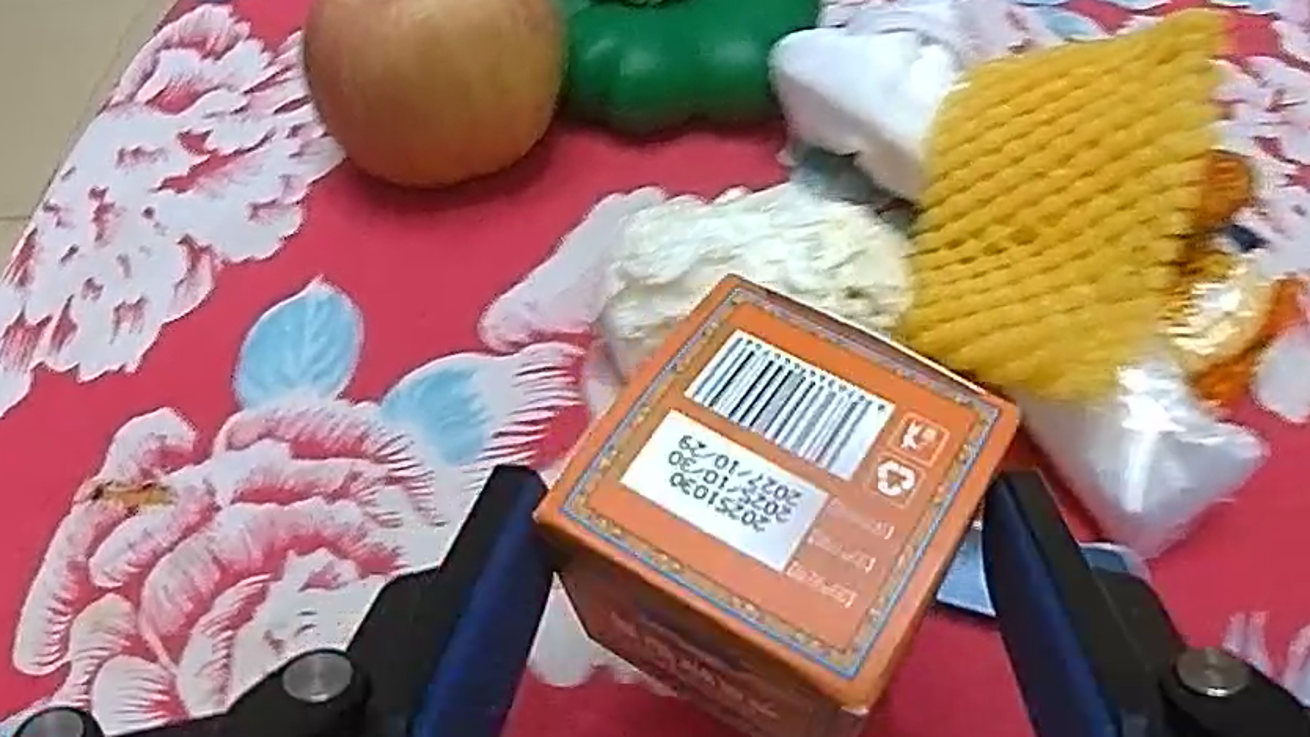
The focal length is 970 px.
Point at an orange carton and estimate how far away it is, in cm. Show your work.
Location: (759, 522)
Opposite edges: (603, 414), (931, 598)
Size in the image = √((931 - 603)² + (598 - 414)²) = 376 px
Actual size ≈ 4.4 cm
Depth = focal length × actual size / size in the image = 970 × 4.4 / 376 = 11.4 cm
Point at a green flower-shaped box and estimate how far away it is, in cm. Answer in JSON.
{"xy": [673, 62], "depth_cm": 26.7}
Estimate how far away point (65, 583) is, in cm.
16.0
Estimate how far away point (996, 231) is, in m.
0.210
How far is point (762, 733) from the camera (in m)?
0.126
